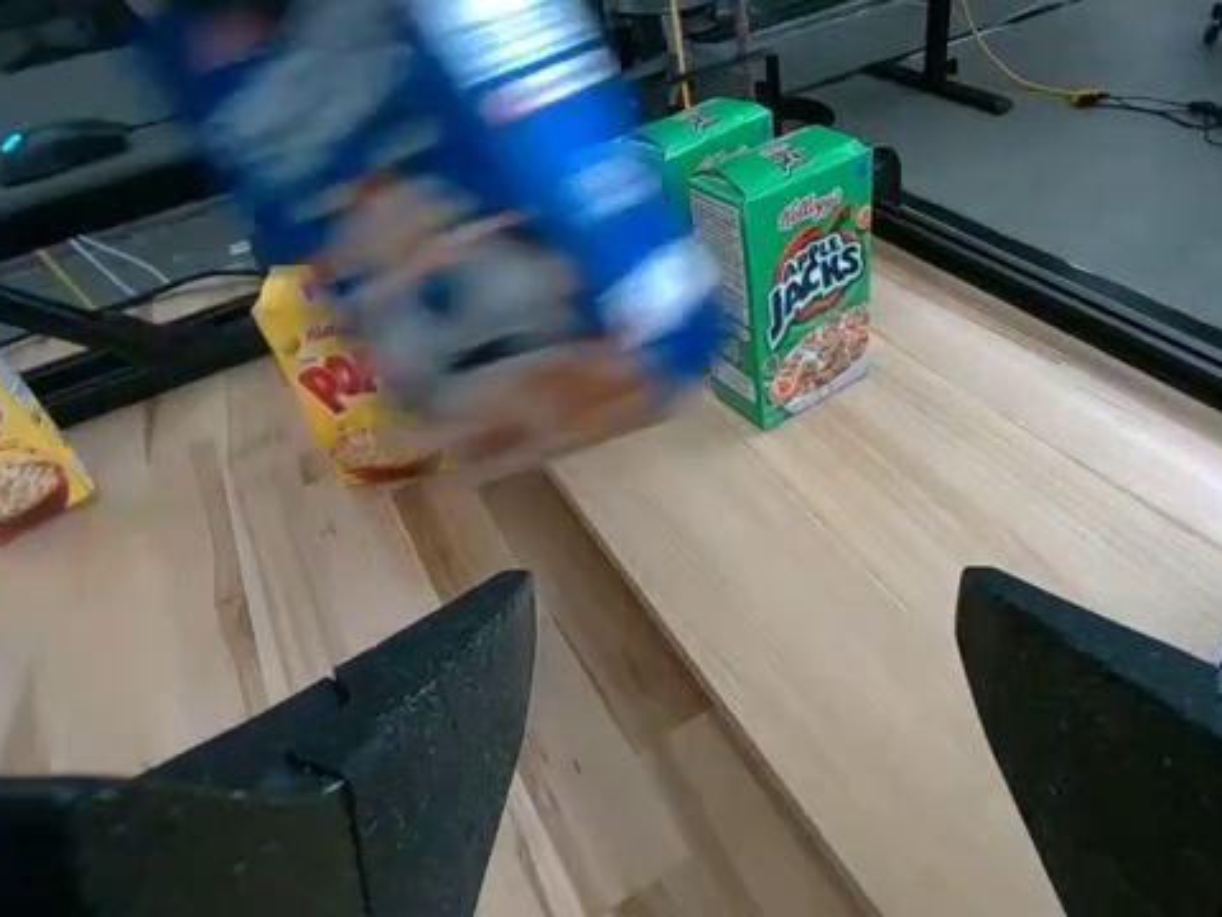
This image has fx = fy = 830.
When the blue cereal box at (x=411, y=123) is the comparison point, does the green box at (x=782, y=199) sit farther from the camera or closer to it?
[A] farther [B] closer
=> A
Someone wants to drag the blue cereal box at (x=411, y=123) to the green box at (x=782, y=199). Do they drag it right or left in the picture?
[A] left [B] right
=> B
